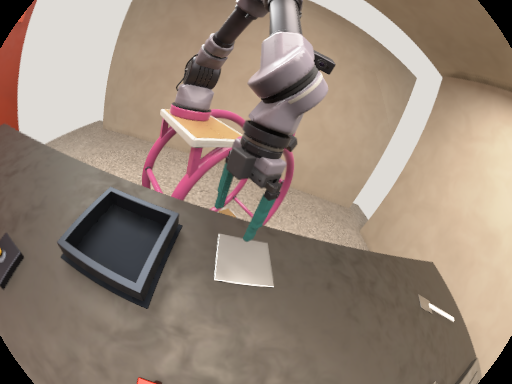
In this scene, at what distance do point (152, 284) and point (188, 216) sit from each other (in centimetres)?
20.6

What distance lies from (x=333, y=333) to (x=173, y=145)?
289.6 cm

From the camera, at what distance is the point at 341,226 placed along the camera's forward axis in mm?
2433

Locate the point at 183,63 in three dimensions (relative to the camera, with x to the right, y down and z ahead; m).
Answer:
(-1.017, -1.803, 1.876)

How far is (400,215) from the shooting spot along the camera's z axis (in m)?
1.788

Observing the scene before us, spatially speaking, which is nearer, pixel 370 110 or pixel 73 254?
pixel 73 254

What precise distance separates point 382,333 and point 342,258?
0.281 meters

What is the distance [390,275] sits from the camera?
0.490m

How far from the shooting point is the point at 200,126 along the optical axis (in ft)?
1.907

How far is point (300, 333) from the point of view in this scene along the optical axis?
0.856 ft

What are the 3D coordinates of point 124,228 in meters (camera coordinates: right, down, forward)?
(-0.291, 0.081, 0.311)

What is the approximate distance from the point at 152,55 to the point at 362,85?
124.41 inches

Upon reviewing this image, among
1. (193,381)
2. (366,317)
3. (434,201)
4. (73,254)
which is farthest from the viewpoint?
(434,201)

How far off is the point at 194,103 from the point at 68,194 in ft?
1.756

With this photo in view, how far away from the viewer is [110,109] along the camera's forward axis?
6.958 feet

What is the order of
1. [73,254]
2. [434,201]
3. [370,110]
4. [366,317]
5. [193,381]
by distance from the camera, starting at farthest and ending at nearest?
1. [370,110]
2. [434,201]
3. [366,317]
4. [73,254]
5. [193,381]

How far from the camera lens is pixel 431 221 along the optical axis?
1.286 m

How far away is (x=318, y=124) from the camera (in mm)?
2338

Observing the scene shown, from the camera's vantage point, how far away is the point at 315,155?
2.593 m

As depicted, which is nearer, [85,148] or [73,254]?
[73,254]

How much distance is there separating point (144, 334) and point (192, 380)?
0.102m

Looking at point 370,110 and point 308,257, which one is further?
point 370,110

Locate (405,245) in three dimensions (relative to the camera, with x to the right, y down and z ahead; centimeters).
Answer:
(185.0, 66.2, 156.4)
